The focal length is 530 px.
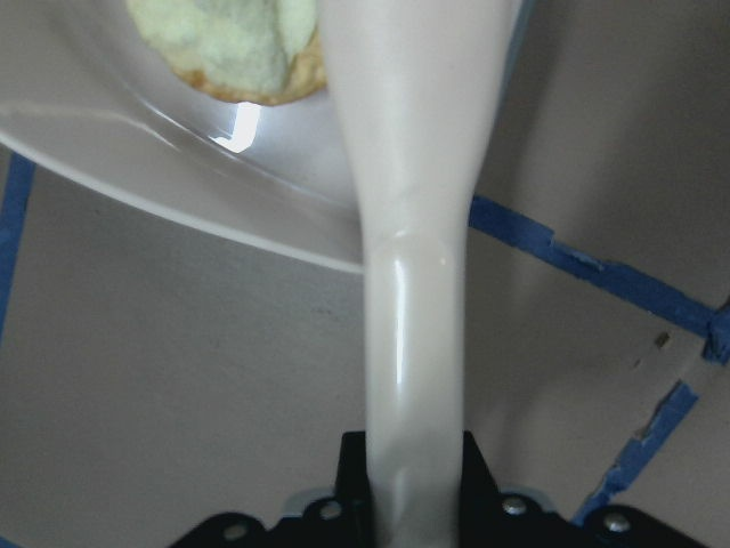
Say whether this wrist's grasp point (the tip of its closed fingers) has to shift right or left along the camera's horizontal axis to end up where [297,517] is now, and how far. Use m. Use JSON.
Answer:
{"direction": "left", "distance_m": 0.027}

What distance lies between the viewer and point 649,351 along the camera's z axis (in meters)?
0.182

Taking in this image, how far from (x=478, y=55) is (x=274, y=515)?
0.646 feet

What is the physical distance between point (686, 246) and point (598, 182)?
0.035m

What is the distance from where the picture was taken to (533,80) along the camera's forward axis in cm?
16.5

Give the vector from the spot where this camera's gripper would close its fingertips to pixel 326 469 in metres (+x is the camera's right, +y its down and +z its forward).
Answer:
(-0.029, 0.022, 0.057)

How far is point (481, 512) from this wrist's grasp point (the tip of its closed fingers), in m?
0.046

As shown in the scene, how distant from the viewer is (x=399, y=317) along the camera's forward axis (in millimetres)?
132

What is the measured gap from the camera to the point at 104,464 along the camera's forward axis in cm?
23.6

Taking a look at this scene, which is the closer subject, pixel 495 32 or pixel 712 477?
pixel 495 32

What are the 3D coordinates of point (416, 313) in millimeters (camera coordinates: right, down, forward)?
(13, 9, 132)

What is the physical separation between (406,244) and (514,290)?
2.67 inches

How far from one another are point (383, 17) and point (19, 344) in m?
0.204

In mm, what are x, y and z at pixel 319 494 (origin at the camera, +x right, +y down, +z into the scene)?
(-11, 51, 124)

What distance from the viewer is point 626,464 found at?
195 millimetres

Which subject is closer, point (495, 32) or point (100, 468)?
point (495, 32)

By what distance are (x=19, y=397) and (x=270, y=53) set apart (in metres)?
0.192

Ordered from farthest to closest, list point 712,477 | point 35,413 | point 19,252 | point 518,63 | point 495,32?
point 35,413, point 19,252, point 712,477, point 518,63, point 495,32

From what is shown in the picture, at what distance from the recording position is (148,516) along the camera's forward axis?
0.240 metres

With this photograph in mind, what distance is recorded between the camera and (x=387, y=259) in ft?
0.434

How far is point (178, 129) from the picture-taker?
17.0cm

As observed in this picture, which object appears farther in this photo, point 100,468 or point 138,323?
point 100,468

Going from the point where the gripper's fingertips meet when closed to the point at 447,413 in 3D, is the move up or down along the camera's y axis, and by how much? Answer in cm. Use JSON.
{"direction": "up", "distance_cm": 2.3}

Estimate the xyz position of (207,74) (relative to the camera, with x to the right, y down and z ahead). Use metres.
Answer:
(-0.047, -0.059, 0.155)

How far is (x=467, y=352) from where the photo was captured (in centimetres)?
19.2

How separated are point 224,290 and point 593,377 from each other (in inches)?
5.50

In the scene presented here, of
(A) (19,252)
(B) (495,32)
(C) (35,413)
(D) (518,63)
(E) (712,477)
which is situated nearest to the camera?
(B) (495,32)
